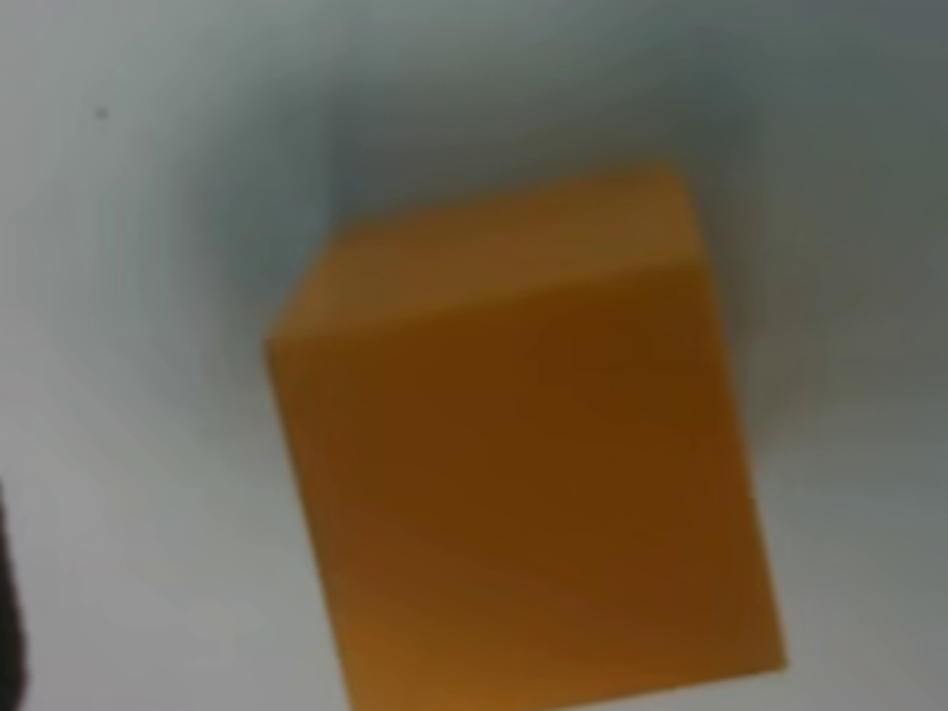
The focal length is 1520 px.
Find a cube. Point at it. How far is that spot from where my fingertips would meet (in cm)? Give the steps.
Where the fingertips would meet: pixel (552, 519), depth ≈ 12.0 cm
Cube: pixel (529, 451), depth ≈ 12.7 cm
Ahead = object depth - fingertip depth = 12.7 - 12.0 = 0.7 cm
Right of the fingertips ≈ -0.2 cm
Down from the fingertips ≈ -0.4 cm
Total distance = √(ahead² + right² + down²) = √(0.7² + (-0.2)² + (-0.4)²) = 0.8 cm
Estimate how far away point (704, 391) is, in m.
0.126
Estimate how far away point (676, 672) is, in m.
0.130
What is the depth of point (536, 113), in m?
0.160
